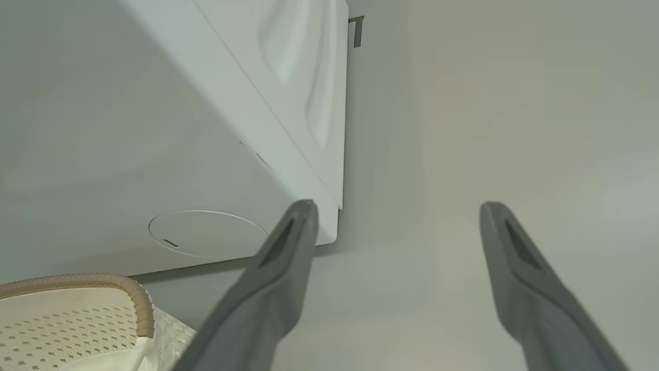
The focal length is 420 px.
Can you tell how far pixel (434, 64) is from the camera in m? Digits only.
0.615
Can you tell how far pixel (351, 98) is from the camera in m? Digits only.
0.637
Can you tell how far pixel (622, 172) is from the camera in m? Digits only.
0.403
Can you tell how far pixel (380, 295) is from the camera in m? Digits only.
0.425
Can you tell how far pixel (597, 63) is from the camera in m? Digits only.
0.498
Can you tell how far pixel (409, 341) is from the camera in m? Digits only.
0.385
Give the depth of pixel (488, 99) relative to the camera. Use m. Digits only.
0.533
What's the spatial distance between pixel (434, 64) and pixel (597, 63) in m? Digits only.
0.220
